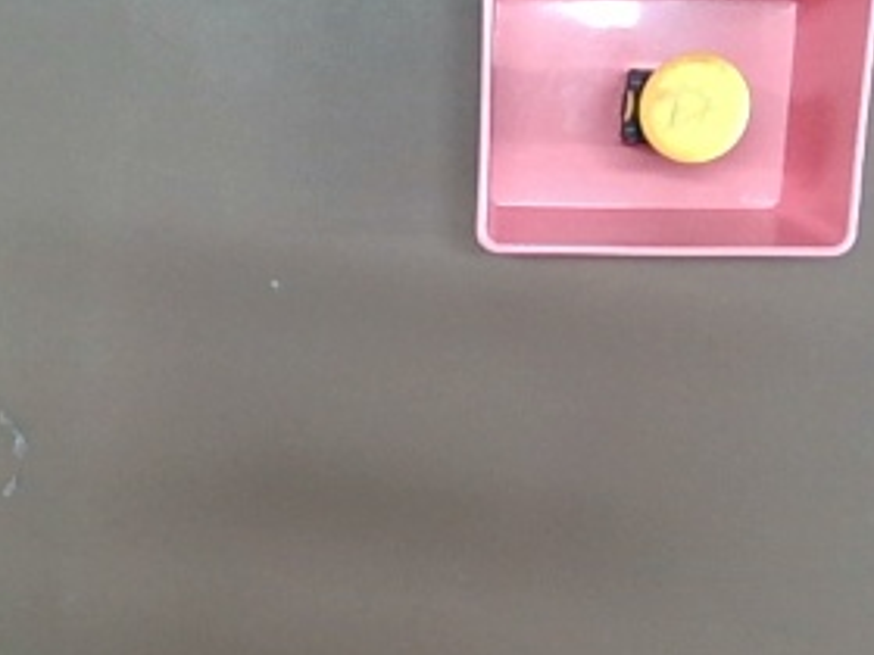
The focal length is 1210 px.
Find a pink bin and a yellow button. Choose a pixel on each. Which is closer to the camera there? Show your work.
Pink bin: pixel (582, 20), depth ≈ 50.6 cm
Yellow button: pixel (697, 95), depth ≈ 43.2 cm
Compare the depths: 43.2 < 50.6
Closer to the camera: yellow button
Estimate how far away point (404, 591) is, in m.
0.58
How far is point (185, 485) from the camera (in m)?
0.57
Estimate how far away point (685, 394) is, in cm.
54.8
